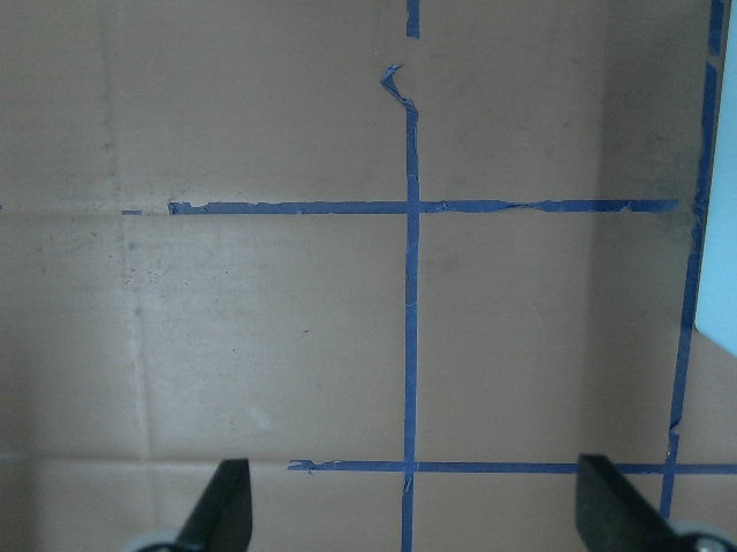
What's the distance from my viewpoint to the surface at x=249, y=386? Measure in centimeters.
~48.8 centimeters
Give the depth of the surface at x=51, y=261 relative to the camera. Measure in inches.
~18.6 inches
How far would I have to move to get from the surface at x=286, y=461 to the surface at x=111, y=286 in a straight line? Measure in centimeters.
~22.6 centimeters
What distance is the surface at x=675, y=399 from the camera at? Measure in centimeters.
~47.4 centimeters
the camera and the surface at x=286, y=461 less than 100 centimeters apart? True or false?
True
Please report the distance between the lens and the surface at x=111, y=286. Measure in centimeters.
~47.4 centimeters
